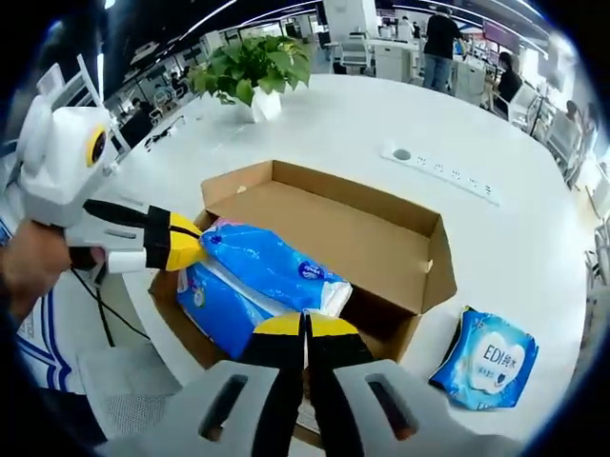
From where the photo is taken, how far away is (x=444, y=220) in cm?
27.7

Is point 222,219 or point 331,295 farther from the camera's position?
point 222,219

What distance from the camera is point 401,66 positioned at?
1.893m

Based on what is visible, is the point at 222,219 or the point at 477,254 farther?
the point at 477,254

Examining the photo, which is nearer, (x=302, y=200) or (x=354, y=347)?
(x=354, y=347)

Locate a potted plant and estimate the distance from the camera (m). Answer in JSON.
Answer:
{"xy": [253, 67], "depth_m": 0.400}

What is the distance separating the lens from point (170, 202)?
451 millimetres

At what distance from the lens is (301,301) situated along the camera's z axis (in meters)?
0.119

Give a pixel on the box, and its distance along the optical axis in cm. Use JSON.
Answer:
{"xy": [434, 271], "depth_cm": 17.4}

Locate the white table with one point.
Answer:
[514, 247]

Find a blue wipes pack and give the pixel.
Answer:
[483,357]

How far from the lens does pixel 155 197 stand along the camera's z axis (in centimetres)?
48.9

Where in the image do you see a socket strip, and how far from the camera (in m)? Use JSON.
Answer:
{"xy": [438, 168], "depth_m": 0.340}

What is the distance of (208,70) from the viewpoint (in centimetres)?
40.3

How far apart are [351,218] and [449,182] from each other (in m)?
0.237

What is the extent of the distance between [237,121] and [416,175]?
62.5cm

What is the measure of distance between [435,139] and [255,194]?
1.470ft

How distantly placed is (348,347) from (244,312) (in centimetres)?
7.6

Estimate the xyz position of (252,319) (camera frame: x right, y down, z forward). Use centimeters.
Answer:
(-3.5, 6.1, 11.6)

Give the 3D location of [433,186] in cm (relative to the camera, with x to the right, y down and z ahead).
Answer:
(24.1, -7.4, 32.0)

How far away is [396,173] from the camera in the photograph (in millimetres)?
353

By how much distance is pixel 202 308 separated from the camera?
132 millimetres
